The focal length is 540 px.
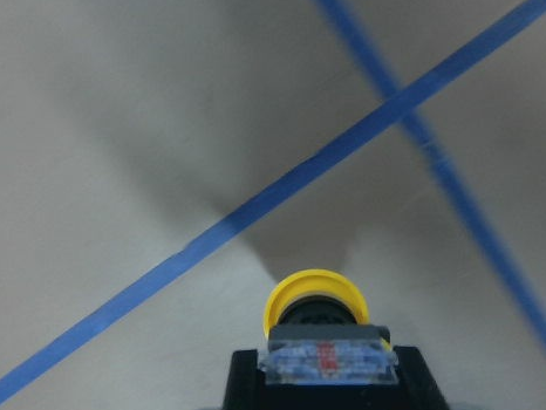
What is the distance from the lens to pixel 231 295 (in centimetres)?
25.9

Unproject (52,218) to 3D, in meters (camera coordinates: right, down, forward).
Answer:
(-0.102, 0.006, 0.253)

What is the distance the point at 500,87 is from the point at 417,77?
1.56 inches

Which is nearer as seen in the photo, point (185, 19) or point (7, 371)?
point (185, 19)

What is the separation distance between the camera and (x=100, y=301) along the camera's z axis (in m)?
0.26

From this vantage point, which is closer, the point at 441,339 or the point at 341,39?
the point at 341,39

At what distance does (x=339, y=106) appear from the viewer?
0.25 meters

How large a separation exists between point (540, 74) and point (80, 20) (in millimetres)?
212

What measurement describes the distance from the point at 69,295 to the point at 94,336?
2.3 centimetres

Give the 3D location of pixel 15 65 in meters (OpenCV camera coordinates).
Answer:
(-0.115, -0.063, 0.243)

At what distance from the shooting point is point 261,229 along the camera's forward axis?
0.26 m

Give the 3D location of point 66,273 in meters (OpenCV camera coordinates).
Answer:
(-0.096, 0.032, 0.256)

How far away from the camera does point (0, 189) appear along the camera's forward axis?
0.821 ft

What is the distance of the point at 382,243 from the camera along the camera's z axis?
257 millimetres

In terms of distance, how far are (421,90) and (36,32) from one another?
17.6 cm

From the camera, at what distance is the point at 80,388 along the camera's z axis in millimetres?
264

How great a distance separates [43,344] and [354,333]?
0.17 metres

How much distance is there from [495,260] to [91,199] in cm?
19.2

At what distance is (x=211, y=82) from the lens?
246 millimetres

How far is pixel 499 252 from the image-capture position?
25.9cm
